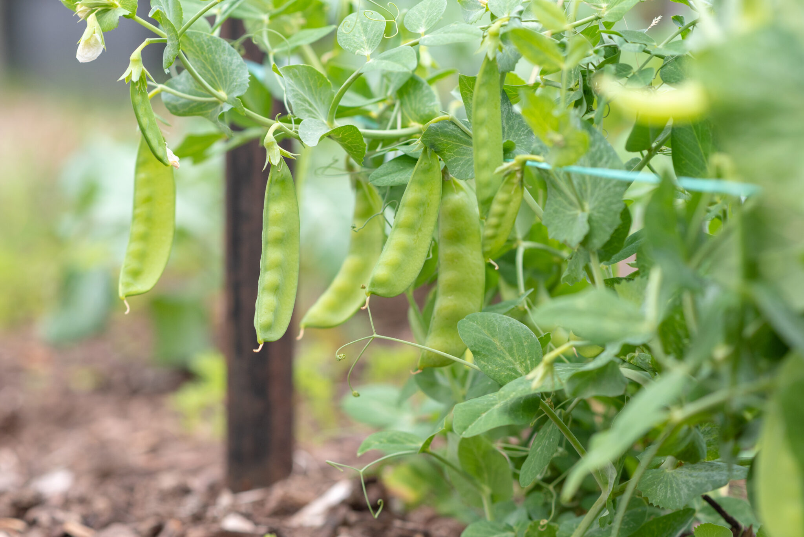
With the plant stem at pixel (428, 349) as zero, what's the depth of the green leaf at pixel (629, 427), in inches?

-5.2 inches

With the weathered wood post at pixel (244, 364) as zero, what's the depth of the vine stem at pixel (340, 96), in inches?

-8.8 inches

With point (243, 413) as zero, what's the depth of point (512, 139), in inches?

-8.5 inches

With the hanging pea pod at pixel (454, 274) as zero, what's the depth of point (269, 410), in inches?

8.3 inches

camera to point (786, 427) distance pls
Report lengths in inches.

10.1 inches

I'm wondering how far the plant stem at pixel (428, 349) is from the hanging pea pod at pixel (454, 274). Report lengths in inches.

1.4 inches

